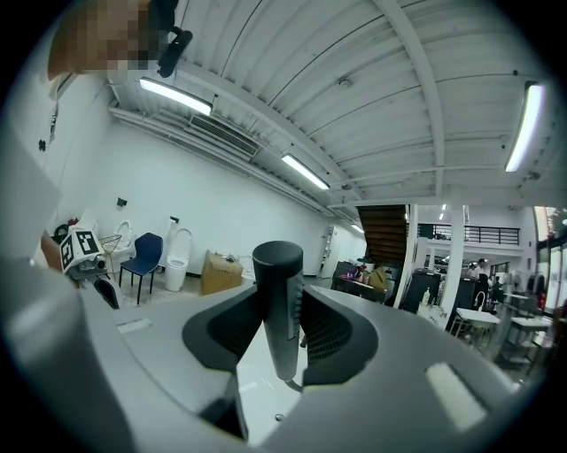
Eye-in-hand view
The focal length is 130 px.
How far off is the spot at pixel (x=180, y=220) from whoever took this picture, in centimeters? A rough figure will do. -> 228 cm
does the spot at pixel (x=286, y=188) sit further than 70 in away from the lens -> Yes
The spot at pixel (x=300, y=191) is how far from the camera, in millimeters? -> 3916 mm
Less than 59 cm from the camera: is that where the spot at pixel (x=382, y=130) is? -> No
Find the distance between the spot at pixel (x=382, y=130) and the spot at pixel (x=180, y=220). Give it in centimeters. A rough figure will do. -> 366 cm
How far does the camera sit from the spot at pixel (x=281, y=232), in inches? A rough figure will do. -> 146 in
